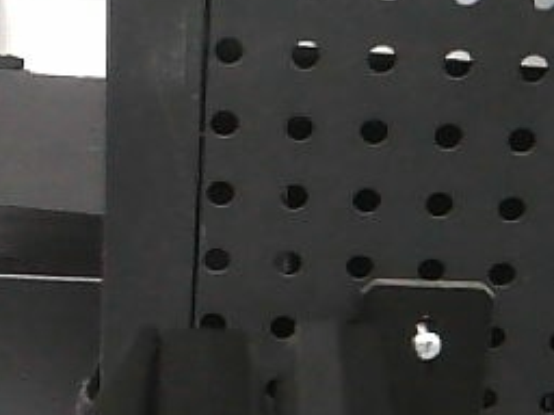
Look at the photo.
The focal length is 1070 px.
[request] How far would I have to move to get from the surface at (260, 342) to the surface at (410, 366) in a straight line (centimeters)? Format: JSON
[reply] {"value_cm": 3}
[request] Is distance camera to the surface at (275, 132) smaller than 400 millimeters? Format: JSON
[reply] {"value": true}
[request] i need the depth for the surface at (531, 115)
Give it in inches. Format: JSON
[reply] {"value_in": 9}
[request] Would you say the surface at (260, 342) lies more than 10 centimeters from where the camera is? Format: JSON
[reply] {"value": true}
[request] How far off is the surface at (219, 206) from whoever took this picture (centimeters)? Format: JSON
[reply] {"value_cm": 23}
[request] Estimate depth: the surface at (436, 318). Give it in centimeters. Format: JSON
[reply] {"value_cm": 24}
